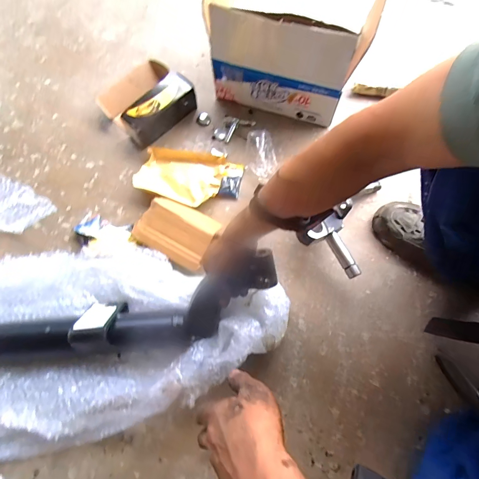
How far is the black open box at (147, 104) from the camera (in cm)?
76.2
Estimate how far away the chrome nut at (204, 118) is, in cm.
78.0
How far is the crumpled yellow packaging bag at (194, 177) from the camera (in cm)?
69.7
